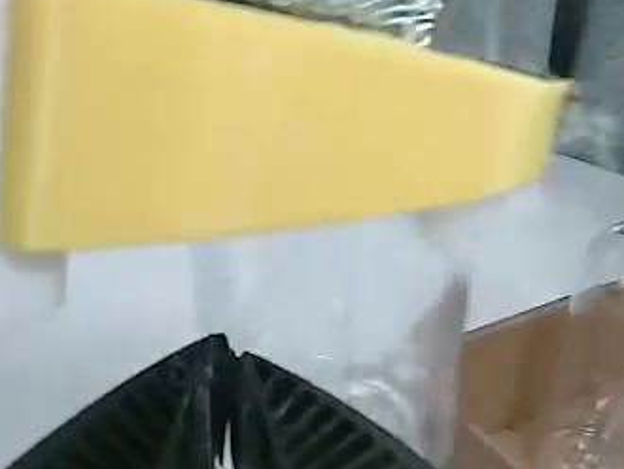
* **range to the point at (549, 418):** 30.7 cm
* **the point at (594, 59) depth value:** 51.7 cm
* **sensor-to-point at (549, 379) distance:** 30.5 cm
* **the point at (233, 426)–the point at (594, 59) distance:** 44.9 cm
